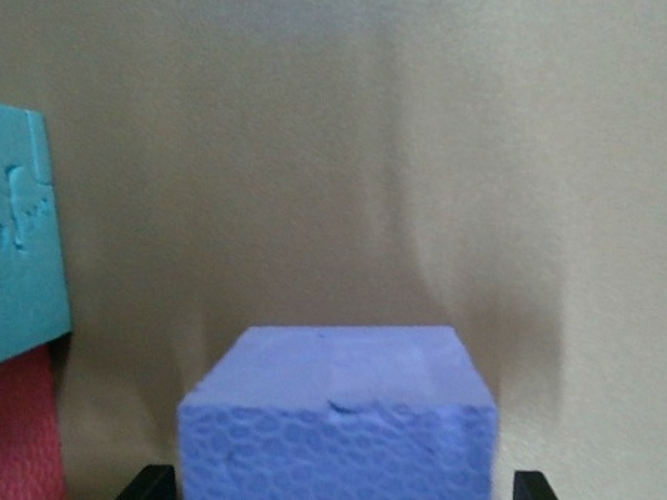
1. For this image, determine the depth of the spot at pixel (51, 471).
about 16.9 cm
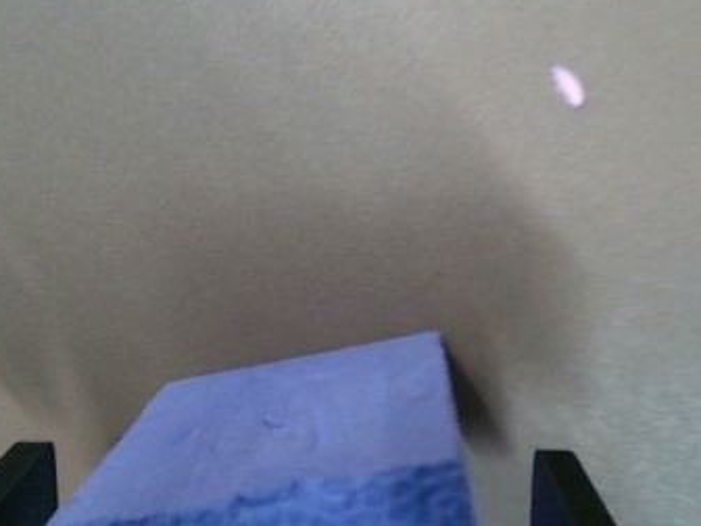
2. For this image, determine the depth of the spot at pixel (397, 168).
about 16.3 cm
